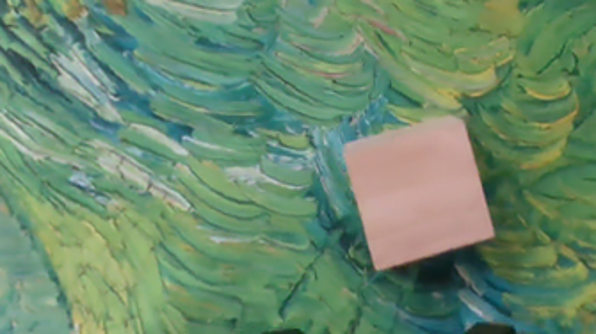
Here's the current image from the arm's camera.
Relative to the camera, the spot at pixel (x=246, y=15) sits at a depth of 43.7 centimeters.
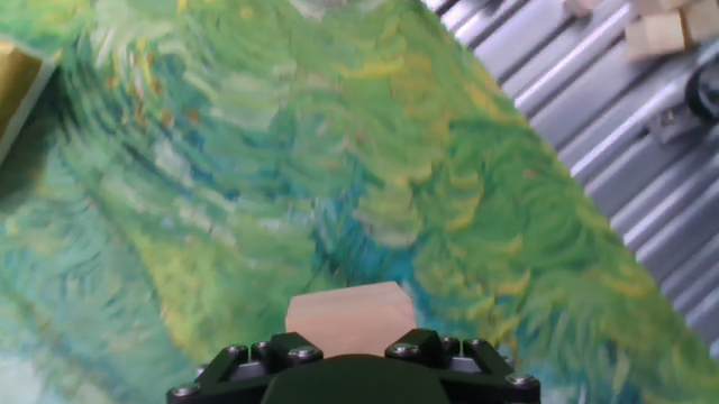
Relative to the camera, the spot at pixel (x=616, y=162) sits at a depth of 45.4 centimeters.
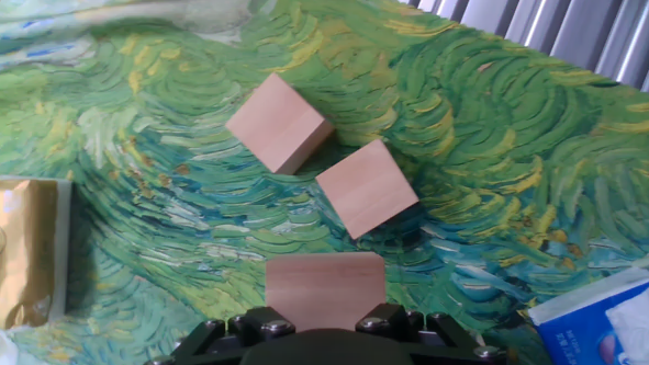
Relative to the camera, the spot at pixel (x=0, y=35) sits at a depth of 48.6 centimeters.
